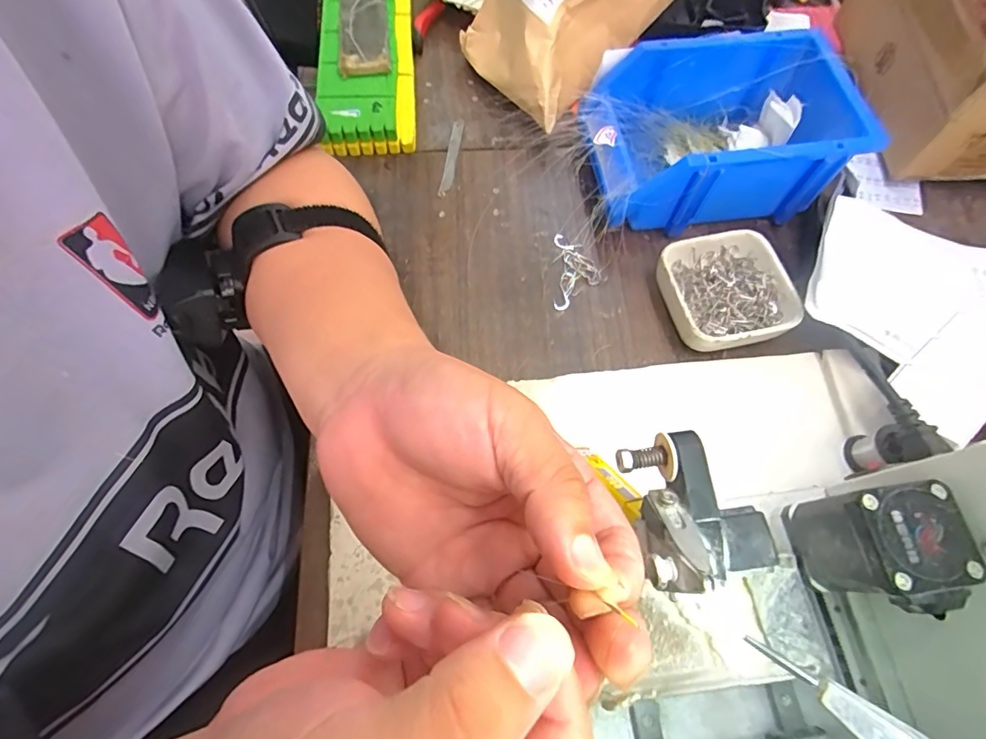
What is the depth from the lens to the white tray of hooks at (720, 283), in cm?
35.5
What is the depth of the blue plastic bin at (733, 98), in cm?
38.0
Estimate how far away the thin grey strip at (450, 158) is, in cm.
42.0
